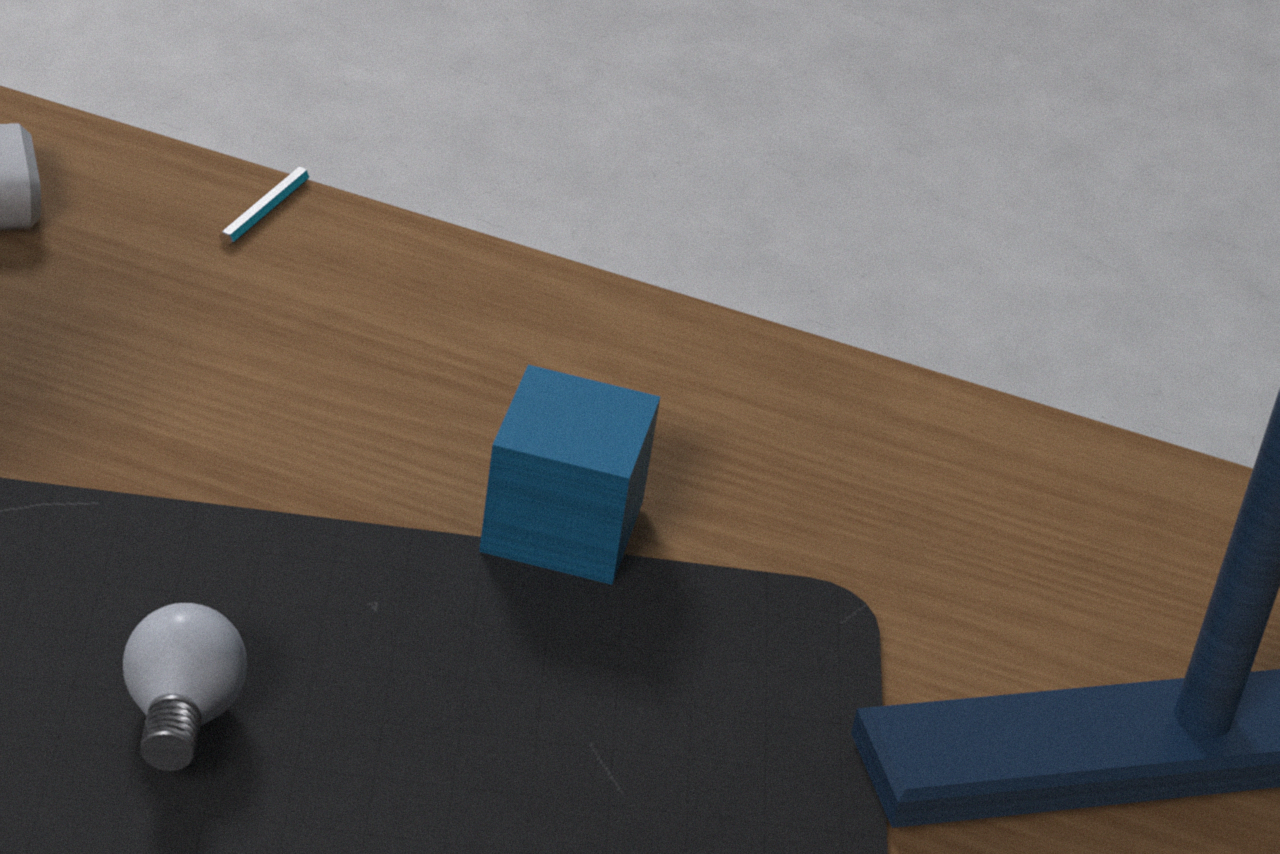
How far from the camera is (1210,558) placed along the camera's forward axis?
0.758 meters

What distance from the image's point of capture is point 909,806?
25.96 inches

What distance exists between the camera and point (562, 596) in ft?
2.337

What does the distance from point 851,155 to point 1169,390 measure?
305mm

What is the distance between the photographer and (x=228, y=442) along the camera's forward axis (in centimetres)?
74.4

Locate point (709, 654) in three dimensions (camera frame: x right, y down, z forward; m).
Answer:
(0.016, 0.054, 0.703)

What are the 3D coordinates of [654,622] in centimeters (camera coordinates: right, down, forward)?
(0.3, 4.7, 70.9)

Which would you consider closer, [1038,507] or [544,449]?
[544,449]

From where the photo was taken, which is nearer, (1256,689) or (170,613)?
(170,613)

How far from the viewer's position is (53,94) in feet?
6.579

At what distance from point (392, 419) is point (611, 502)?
0.270 feet

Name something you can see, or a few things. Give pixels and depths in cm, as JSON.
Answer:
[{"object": "bulb", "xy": [182, 677], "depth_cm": 64.3}]

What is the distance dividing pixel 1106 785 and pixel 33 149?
1.114 ft

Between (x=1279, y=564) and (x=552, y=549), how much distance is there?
17.3cm

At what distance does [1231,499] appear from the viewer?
0.778m

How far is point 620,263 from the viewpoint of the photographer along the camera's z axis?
193.5 centimetres

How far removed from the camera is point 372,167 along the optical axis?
198.5 centimetres

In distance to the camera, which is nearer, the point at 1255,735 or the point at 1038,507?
the point at 1255,735
